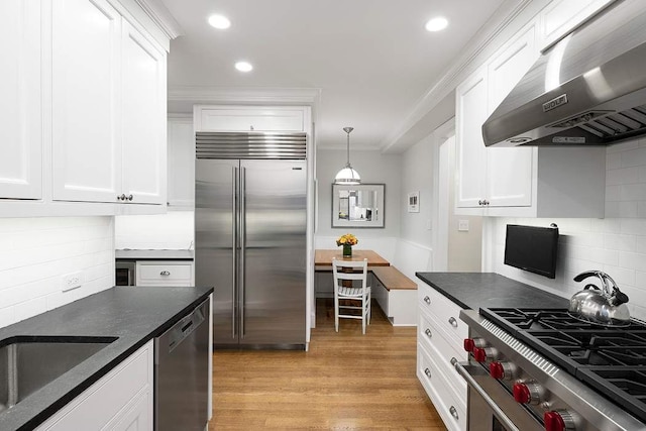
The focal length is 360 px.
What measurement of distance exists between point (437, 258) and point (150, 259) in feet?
10.6

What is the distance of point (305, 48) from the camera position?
255 centimetres

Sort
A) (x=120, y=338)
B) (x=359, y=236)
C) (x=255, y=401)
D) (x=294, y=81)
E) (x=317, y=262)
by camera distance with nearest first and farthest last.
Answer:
(x=120, y=338) < (x=255, y=401) < (x=294, y=81) < (x=317, y=262) < (x=359, y=236)

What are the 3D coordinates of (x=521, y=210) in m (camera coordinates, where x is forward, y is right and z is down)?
(1.88, 1.03, -0.03)

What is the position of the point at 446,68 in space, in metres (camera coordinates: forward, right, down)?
(2.84, 0.97, -1.16)

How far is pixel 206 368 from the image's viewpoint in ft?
6.82

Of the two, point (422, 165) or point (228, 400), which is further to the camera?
point (422, 165)

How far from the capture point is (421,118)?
3.86 meters

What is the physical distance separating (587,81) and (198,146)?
3.13 m

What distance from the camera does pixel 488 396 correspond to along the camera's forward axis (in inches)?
57.7

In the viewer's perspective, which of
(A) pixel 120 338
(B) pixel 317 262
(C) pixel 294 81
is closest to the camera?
(A) pixel 120 338

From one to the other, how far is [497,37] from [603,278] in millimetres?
1476

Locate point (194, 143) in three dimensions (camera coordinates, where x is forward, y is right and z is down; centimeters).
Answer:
(353, -126, -70)

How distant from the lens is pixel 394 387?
9.32 feet

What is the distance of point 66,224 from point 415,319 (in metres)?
3.67

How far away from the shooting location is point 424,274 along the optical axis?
8.66 ft

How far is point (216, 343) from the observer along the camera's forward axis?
11.5ft

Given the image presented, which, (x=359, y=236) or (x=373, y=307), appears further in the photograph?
(x=359, y=236)

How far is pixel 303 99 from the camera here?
347 cm

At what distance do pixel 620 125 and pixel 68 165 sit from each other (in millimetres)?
2230

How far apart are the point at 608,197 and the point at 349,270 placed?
3.21m

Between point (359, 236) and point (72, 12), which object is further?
point (359, 236)

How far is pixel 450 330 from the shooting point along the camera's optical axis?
207cm
